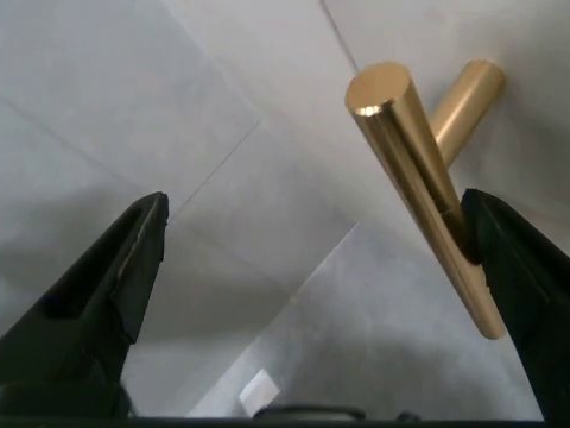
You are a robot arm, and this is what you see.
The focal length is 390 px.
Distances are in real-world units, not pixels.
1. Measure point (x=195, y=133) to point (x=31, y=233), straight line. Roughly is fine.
13 inches
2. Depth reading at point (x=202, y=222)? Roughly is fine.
33 inches
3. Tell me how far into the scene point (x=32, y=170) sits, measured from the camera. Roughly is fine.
24 inches
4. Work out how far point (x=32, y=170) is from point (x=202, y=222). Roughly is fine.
13 inches
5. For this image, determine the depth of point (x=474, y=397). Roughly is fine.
27 inches
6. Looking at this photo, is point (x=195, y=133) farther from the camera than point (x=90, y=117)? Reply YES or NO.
YES
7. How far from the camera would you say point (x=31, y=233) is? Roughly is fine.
26 inches
